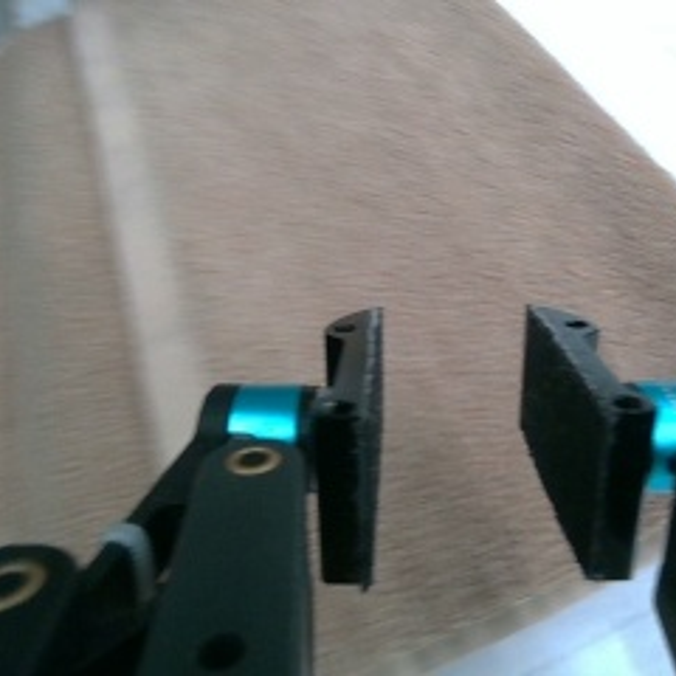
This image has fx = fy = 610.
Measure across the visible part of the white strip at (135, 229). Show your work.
Actual size ~ 2.1 cm
Edge pixels: (110, 235), (165, 223)
Apparent size = sqrt((165 - 110)**2 + (235 - 223)**2) = 56 px
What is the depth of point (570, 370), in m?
0.09
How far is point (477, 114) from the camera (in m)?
0.25
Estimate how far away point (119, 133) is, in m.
0.26
